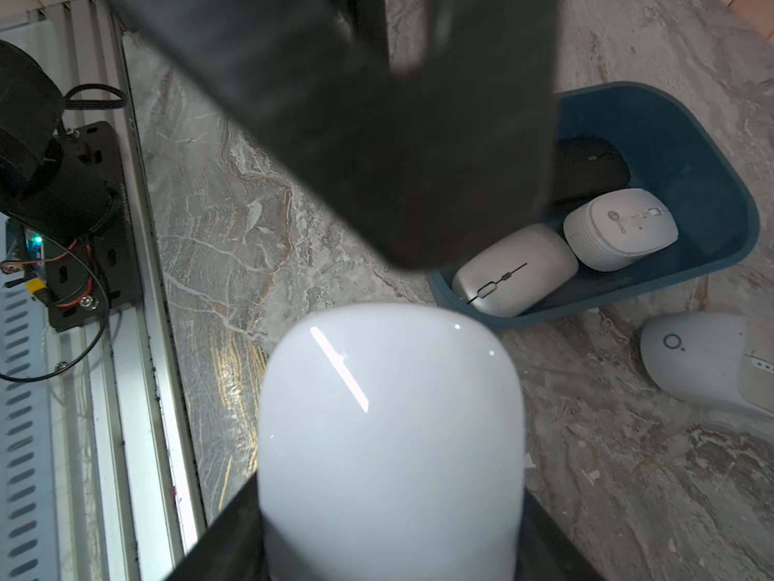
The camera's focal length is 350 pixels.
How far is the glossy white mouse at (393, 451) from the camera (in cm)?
7.5
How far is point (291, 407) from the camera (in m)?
0.073
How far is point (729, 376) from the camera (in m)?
0.240
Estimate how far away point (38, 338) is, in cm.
28.7
